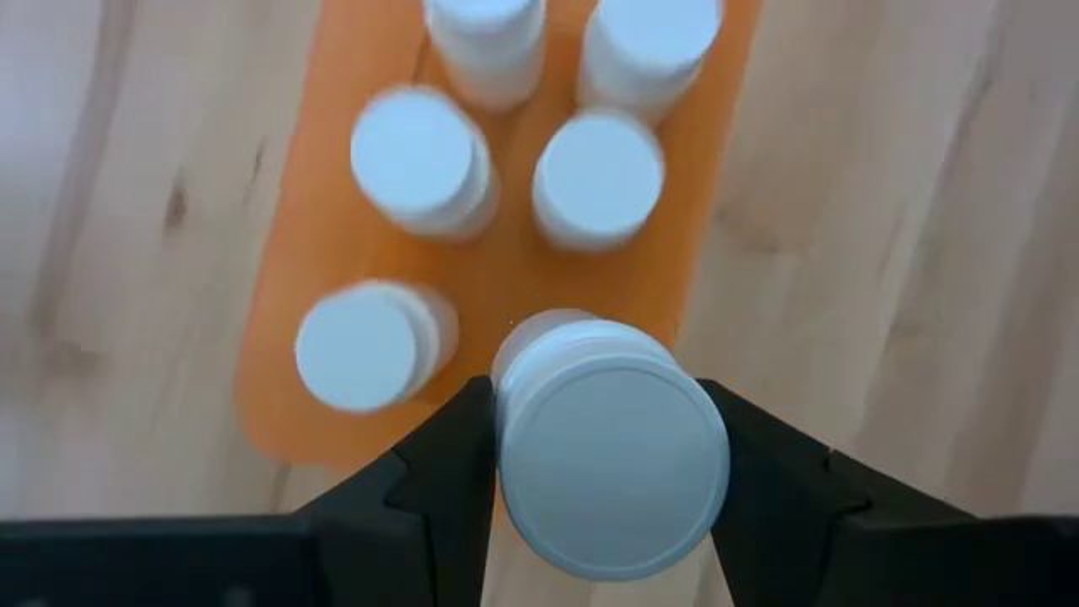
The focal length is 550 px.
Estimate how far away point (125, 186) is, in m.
0.226
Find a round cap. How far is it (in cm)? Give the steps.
Position in the image: (616, 449)
Edge pixels: (522, 535), (709, 402)
Span in the image = sqrt((709 - 522)^2 + (535 - 402)^2) = 229 px
Physical span ≈ 3.5 cm
Depth = focal length * physical span / span in the image = 550 * 3.5 / 229 = 8.4 cm
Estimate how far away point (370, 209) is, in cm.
22.9
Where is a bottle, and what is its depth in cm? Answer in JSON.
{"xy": [484, 32], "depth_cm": 16.7}
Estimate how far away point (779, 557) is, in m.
0.071
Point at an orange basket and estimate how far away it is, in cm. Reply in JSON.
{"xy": [503, 277], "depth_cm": 23.1}
